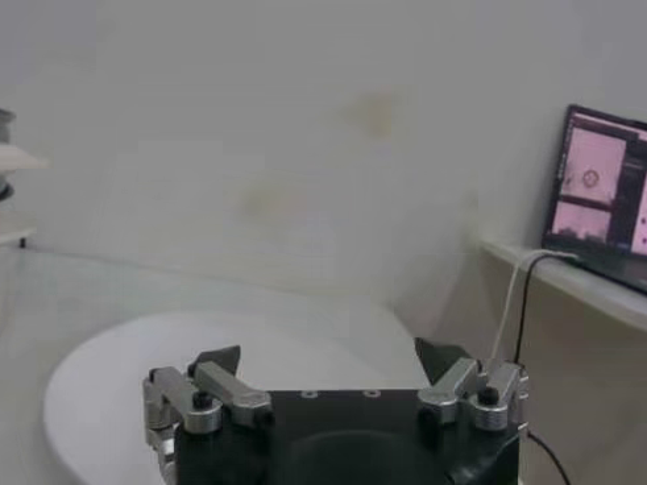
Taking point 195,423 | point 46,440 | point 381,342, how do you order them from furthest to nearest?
point 381,342, point 46,440, point 195,423

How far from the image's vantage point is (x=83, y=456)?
0.281 metres

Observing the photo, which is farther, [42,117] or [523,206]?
[523,206]

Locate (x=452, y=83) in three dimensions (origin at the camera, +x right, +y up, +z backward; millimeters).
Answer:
(210, 258, -719)

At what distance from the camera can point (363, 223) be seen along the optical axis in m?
0.743

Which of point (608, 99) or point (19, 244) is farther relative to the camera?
point (608, 99)

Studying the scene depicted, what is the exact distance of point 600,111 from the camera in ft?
2.520

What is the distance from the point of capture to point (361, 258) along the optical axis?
75.6 cm

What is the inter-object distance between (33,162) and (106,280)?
0.994 ft

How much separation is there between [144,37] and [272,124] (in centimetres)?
21.8

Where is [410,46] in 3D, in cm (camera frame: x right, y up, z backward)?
(13.7, 30.8, -69.4)

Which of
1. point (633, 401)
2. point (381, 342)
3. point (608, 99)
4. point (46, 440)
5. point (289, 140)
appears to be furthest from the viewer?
point (633, 401)

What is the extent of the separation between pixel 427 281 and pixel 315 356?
0.337m

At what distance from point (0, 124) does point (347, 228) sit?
1.634ft

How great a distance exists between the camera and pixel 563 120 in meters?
0.767

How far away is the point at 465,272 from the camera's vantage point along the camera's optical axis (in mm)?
795

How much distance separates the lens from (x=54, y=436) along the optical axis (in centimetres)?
28.3

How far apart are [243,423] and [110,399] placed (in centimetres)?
26.2

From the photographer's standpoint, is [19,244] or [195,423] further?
[19,244]

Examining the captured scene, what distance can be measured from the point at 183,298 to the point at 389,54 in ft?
1.596

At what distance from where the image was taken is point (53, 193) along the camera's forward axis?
2.116 feet

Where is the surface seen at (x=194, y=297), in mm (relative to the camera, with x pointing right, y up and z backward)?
(-187, -79, -627)

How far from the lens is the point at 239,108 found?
667mm
